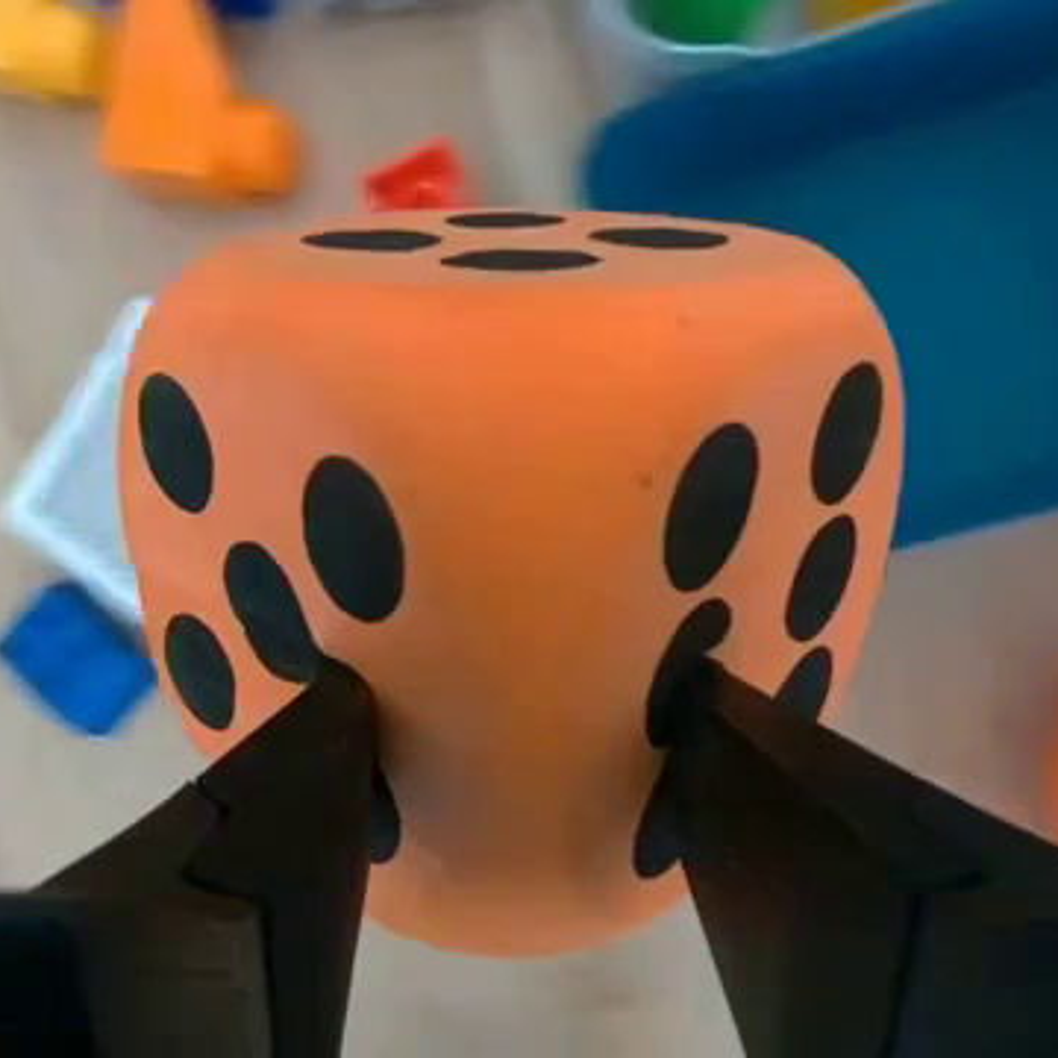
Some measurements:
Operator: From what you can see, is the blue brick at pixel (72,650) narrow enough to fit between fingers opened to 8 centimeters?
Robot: yes
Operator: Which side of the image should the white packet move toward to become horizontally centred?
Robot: right
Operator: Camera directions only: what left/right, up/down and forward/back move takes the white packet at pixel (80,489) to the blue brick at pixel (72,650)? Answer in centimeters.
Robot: left: 0.4, then down: 5.4, then forward: 0.2
